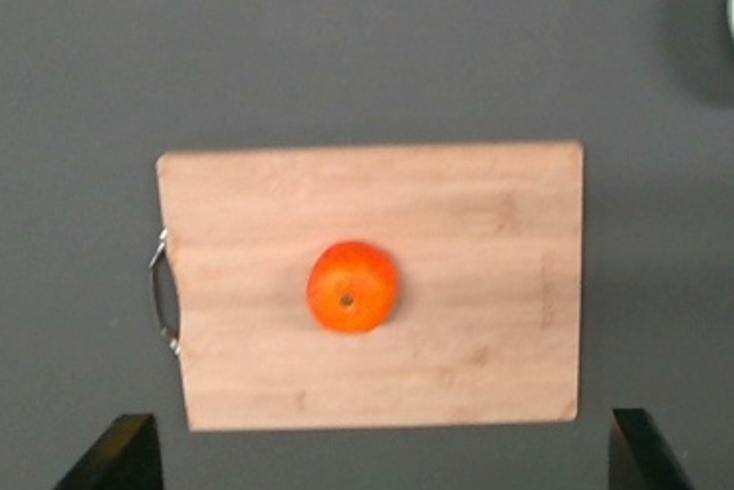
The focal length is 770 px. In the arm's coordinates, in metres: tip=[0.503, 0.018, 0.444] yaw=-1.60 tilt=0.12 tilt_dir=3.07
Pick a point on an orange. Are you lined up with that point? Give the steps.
Orange: at (354, 282)
Spot straight below the gripper: (425, 130)
Gap right in the picture: about -0.054 m
Gap up in the picture: about -0.104 m
Picture right, in the arm's axes = (cos(yaw), sin(yaw)) = (cos(-1.60), sin(-1.60)) = (-0.029, -1.000)
Picture up, in the arm's axes = (-sin(yaw), cos(yaw)) = (1.000, -0.029)
Move = gap right * picture right + gap up * picture up = -0.054 * (-0.029, -1.000) + (-0.104) * (1.000, -0.029) = (-0.102, 0.057) m
Target = tip + move = (0.503, 0.018) + (-0.102, 0.057) = (0.401, 0.075) m
Distance to move = sqrt((-0.102)^2 + 0.057^2) = 0.117 m
Lined up (within 0.02 m)? 0.117 >= 0.02, so no
